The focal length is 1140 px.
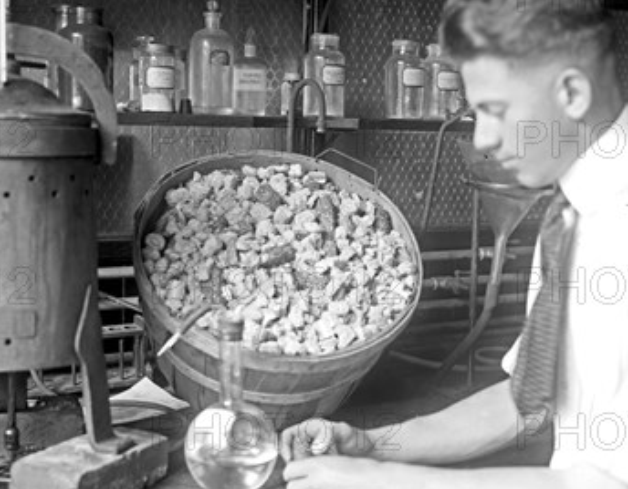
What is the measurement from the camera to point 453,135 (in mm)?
2931

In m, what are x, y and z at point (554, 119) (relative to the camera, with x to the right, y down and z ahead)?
(0.30, -0.16, 1.41)

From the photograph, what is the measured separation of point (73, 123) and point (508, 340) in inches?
57.5

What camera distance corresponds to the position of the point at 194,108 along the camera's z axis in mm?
2475

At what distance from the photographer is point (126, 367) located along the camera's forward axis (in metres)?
2.44

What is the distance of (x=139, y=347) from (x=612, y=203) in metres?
1.25

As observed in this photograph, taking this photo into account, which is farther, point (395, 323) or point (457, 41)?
point (395, 323)

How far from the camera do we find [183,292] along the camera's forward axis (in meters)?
1.82

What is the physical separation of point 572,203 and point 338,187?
27.6 inches

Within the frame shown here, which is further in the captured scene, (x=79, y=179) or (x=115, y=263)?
(x=115, y=263)

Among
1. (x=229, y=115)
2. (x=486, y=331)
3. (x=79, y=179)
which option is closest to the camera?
(x=79, y=179)

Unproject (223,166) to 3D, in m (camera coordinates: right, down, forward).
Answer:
(-0.16, -0.14, 2.07)

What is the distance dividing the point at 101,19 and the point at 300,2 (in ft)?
1.83

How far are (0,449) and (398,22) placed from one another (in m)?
1.58

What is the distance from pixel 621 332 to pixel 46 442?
95 cm

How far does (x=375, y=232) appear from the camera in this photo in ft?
6.67

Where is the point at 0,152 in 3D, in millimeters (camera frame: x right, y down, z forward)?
(-429, -126, 1565)

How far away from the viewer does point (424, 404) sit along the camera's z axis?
2187mm

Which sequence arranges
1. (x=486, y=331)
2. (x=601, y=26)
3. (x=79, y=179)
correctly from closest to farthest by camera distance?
(x=601, y=26), (x=79, y=179), (x=486, y=331)

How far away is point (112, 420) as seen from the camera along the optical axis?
6.01 feet

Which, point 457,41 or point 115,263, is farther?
point 115,263

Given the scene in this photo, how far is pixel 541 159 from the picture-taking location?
1.43 metres

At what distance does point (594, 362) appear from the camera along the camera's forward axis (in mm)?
1399
